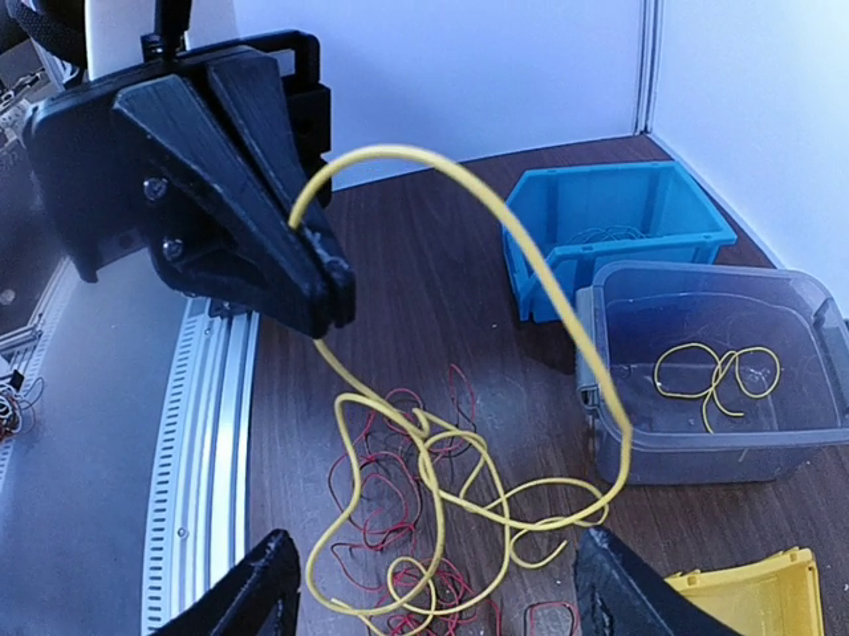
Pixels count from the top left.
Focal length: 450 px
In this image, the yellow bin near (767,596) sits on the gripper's right.
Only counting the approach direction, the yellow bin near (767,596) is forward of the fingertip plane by 3.0 in.
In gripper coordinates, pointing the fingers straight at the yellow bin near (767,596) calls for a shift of 11.3 in to the right and 9.4 in down.
